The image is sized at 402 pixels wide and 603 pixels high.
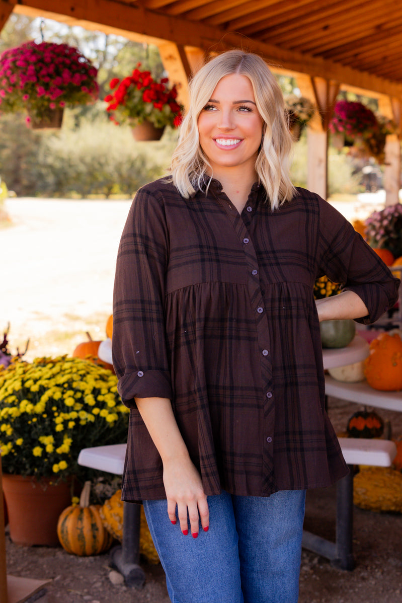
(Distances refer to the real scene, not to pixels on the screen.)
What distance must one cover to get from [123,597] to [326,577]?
0.76m

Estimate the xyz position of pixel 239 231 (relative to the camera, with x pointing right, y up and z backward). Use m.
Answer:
(0.08, 0.14, -1.43)

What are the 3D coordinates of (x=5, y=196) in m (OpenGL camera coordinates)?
(-3.98, 2.14, -14.30)

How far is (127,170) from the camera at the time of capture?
20.2m

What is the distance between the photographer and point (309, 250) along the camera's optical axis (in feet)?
5.03

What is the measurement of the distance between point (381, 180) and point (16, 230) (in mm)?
14590

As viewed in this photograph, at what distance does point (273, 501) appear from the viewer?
1449 millimetres

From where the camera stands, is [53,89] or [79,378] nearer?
[79,378]

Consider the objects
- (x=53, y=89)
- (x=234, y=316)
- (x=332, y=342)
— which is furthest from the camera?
(x=53, y=89)

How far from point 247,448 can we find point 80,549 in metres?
1.66

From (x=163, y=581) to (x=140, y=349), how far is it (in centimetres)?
161

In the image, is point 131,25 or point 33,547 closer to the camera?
point 33,547

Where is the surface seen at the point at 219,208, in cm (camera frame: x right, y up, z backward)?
(4, 19, -146)

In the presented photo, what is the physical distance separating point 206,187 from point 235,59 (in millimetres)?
275

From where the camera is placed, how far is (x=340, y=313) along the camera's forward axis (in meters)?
1.65

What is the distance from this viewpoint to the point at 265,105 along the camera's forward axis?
1.46 metres

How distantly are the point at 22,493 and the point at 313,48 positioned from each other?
502cm

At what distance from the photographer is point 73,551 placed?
2820mm

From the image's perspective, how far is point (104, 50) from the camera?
2014 centimetres

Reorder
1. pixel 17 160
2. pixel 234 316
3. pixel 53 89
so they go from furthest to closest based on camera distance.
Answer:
pixel 17 160 → pixel 53 89 → pixel 234 316

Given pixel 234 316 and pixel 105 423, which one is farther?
pixel 105 423

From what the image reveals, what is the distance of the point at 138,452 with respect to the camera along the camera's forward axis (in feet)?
4.62

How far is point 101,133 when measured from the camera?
20064mm
